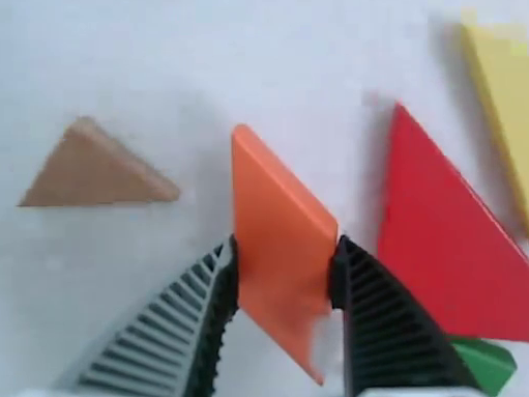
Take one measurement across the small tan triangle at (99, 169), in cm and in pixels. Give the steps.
True size ≈ 2.4 cm
Endpoints: (99, 124), (99, 205)
Size in pixels = 205 − 124 = 81 px
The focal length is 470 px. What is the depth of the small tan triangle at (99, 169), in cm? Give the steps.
Depth = focal length × true size ÷ size in pixels = 470 × 2.4 ÷ 81 = 13.9 cm
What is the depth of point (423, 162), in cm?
12.6
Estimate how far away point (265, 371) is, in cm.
17.1
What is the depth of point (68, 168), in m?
0.139
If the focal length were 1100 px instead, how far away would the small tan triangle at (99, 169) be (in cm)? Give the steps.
Depth = focal length × true size ÷ size in pixels = 1100 × 2.4 ÷ 81 = 32.6 cm
